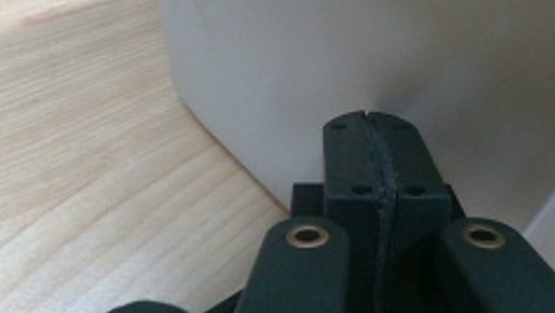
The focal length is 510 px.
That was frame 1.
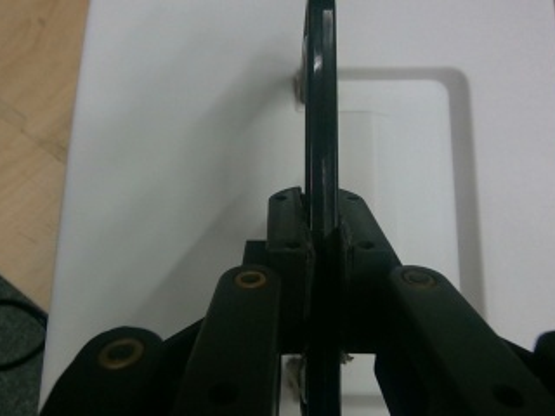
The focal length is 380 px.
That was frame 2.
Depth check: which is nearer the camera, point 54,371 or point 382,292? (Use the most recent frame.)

It's point 382,292.

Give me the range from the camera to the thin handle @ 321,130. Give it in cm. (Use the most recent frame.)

Approximately 9.4 cm.

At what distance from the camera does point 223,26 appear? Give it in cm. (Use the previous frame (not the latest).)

That's 14.6 cm.

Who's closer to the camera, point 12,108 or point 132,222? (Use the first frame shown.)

The nearer one is point 132,222.

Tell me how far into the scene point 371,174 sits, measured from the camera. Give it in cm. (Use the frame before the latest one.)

8.4 cm or so.

